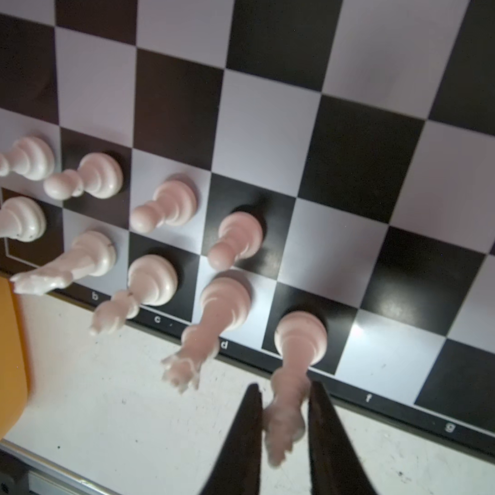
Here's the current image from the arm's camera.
Prompt: side-to-side offset of the board seen at [381, 93] from fingertips
Response: right: 1.2 inches

Prompt: For the board seen at [381, 93], give the up-or-down offset from the gripper's boresight in the wrist image.
Response: up: 3.1 inches

Prompt: Moving forward 3 inches along where it's aimed, does the hand stay short of the board seen at [381, 93]?
Response: nope

